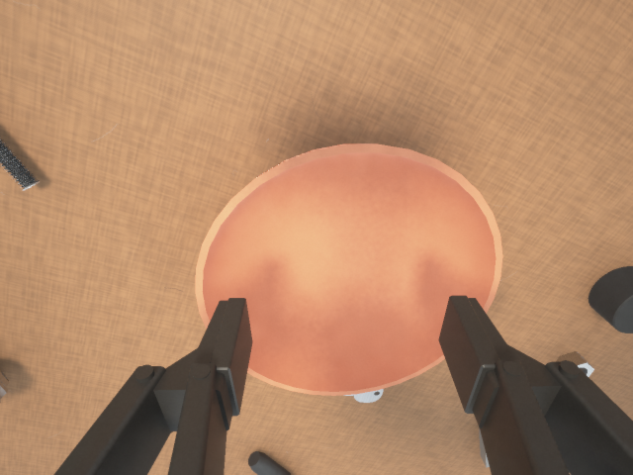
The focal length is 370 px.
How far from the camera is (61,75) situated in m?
0.144

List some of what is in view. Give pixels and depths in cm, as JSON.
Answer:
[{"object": "plug", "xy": [265, 465], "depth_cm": 26.9}, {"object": "cylinder", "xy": [614, 298], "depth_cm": 20.8}, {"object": "bowl", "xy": [349, 265], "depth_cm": 19.5}]

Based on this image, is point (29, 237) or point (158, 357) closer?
point (29, 237)

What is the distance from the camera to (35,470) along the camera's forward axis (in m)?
0.267

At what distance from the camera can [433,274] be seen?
19.1 centimetres

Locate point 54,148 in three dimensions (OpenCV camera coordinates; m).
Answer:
(-0.112, -0.038, 0.158)

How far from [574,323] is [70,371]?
0.317 meters

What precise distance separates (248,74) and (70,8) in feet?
0.218

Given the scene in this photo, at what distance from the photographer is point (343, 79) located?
0.503 feet

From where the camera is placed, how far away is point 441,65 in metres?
0.154

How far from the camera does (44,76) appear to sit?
14.4cm

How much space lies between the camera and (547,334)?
0.240 meters

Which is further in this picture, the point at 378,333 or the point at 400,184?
the point at 378,333

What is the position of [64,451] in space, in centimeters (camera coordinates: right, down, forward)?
(-17.8, 15.1, 25.9)

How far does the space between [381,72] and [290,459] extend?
0.281 metres

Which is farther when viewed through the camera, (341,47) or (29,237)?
(29,237)

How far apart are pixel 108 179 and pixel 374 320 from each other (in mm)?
152

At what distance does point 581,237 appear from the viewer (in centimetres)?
20.3
